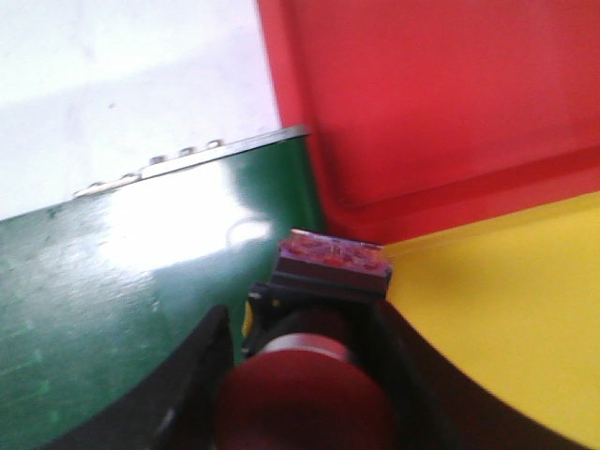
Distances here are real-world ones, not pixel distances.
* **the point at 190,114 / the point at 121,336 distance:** 5.4 inches.
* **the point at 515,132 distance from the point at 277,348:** 10.2 inches.
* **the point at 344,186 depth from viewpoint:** 11.3 inches.
